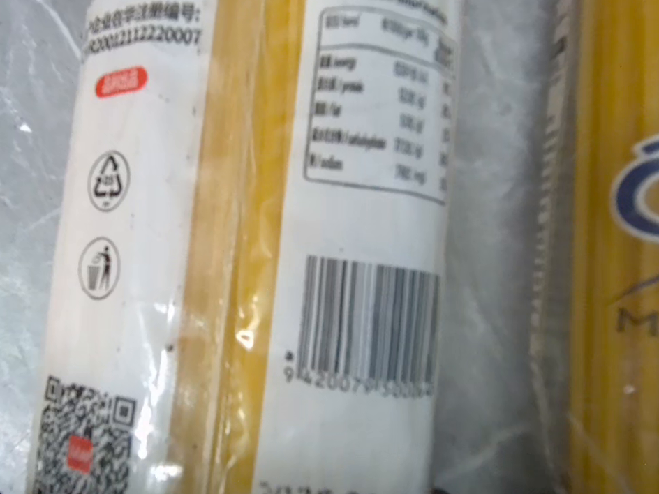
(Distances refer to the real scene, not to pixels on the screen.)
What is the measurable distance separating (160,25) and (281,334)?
58mm

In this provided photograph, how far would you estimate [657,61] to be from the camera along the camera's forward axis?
0.100m

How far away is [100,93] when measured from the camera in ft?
0.274

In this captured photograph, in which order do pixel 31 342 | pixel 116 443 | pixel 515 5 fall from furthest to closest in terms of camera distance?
pixel 515 5 → pixel 31 342 → pixel 116 443

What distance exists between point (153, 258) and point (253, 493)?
0.041m

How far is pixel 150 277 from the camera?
78mm

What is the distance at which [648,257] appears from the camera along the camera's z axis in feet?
0.309

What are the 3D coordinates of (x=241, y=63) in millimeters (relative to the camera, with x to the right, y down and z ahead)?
(-17, -31, 85)

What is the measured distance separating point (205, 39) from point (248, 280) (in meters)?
0.042

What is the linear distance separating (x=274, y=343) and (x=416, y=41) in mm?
57

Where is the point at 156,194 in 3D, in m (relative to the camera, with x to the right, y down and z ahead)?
(-0.031, -0.009, 0.080)

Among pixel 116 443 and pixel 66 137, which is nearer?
pixel 116 443

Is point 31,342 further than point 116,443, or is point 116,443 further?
point 31,342

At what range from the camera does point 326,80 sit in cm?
8.7

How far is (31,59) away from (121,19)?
1.88 inches

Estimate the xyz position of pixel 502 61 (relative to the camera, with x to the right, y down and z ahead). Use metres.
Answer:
(0.039, -0.041, 0.125)

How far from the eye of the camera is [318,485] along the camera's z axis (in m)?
0.080

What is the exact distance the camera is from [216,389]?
7.7 cm

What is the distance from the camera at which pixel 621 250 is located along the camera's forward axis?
0.317 ft

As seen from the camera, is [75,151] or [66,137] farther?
[66,137]

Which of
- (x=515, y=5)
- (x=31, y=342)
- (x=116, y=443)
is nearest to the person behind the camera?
(x=116, y=443)

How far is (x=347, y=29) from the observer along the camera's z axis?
0.289 ft
